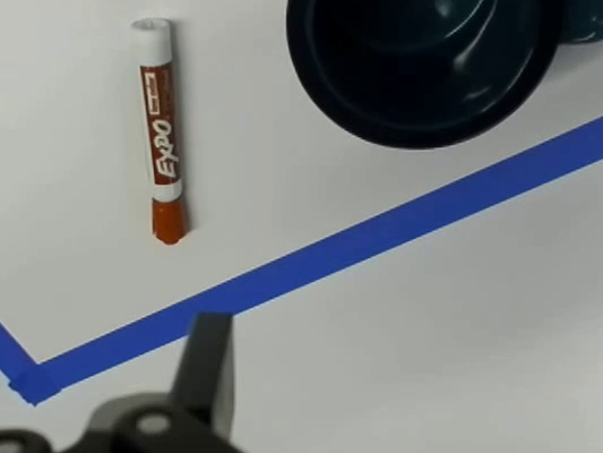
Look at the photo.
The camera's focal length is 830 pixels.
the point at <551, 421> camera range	54 cm
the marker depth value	41 cm
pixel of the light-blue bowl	not found
